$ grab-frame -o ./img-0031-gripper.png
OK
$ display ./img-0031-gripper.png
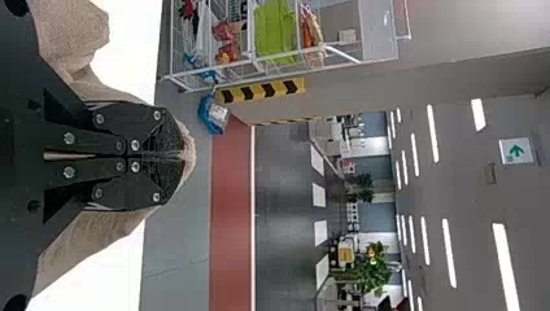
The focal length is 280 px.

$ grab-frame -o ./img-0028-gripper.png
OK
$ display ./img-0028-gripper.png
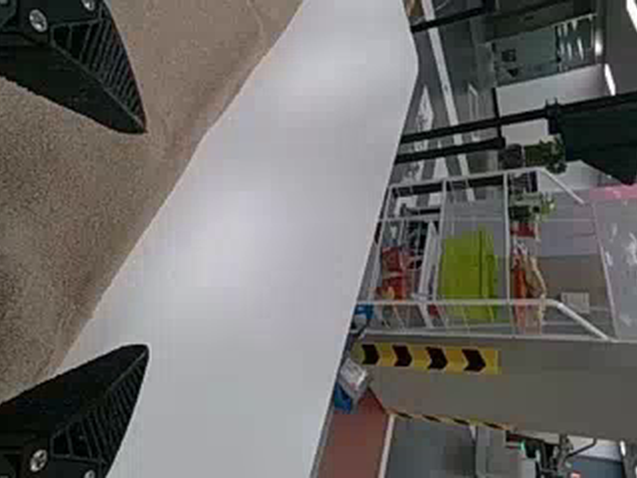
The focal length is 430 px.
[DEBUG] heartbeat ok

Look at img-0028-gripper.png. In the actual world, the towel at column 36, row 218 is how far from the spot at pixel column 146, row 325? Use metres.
approx 0.11 meters
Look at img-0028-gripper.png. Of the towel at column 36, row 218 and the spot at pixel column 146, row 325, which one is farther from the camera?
My answer is the spot at pixel column 146, row 325.
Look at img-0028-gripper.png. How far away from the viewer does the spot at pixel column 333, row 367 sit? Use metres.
The camera is 0.55 meters from the spot at pixel column 333, row 367.
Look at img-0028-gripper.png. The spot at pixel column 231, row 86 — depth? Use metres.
About 0.38 meters.
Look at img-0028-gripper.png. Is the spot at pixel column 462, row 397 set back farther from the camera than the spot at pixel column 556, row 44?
No.
